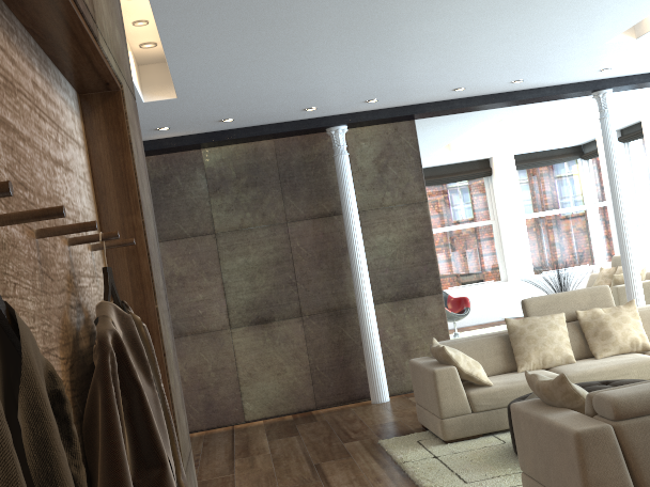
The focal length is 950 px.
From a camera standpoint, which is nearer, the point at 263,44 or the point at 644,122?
the point at 263,44

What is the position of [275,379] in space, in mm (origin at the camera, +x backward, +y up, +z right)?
(-9963, -1428, -517)

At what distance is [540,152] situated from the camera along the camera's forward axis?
57.8 feet

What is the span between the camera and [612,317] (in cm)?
768

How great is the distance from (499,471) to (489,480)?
0.63ft

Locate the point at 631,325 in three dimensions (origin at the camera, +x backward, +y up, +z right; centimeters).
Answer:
(-763, -67, 251)

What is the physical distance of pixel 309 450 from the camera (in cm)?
785

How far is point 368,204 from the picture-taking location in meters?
10.1

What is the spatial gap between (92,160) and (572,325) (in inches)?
242

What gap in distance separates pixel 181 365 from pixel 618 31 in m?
5.39

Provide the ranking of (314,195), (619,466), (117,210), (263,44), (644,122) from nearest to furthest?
1. (117,210)
2. (619,466)
3. (263,44)
4. (314,195)
5. (644,122)

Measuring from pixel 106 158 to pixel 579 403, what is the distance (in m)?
3.04

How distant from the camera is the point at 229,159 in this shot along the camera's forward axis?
32.9 ft

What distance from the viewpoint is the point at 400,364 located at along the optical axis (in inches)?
398

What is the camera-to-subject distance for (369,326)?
9.77 meters

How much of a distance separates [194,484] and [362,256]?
286 inches

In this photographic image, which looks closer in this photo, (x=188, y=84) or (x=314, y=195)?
(x=188, y=84)

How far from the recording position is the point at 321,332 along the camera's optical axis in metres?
10.0

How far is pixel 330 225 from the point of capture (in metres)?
10.1

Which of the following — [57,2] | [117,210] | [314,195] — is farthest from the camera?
[314,195]

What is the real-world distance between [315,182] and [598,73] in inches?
123

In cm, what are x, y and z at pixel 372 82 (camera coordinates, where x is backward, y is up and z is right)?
(-825, 140, 42)

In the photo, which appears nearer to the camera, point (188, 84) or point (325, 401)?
point (188, 84)
